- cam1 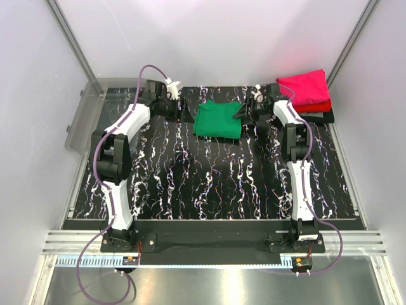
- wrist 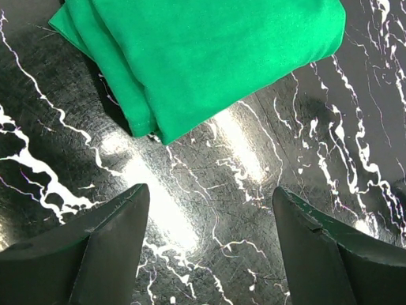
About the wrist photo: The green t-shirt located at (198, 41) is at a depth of 23 cm.
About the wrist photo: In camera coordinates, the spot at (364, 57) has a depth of 39 cm.
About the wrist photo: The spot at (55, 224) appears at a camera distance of 23 cm.
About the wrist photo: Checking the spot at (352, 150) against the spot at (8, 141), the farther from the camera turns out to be the spot at (352, 150).
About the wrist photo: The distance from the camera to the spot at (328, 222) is 10 cm.
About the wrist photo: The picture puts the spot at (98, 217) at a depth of 10 cm.
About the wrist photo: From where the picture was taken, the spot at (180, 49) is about 22 cm away.
